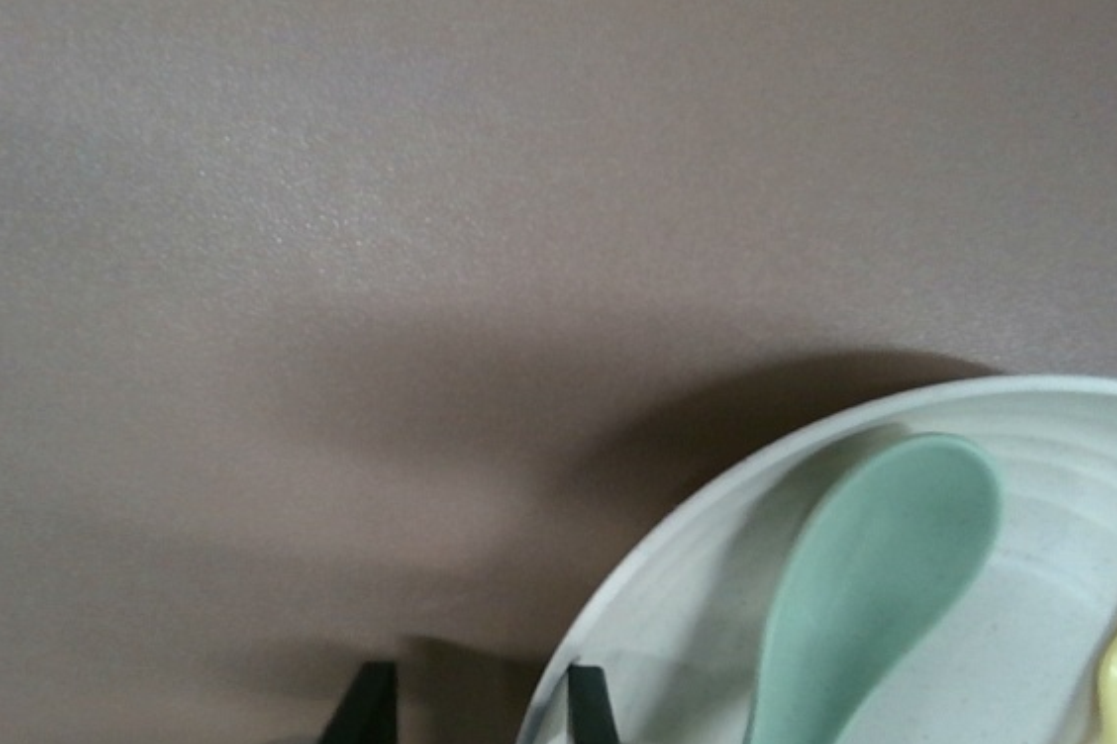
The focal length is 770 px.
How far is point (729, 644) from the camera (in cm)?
16.9
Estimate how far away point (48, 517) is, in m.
0.156
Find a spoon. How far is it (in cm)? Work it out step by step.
Position in the image: (892, 547)
Opposite edges: (750, 720), (974, 445)
Apparent size = √((974 − 750)² + (720 − 445)²) = 355 px
Real size ≈ 7.2 cm
Depth = focal length × real size / apparent size = 770 × 7.2 / 355 = 15.6 cm
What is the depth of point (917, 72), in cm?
14.8
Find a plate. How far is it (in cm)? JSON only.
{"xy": [971, 735], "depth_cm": 17.5}
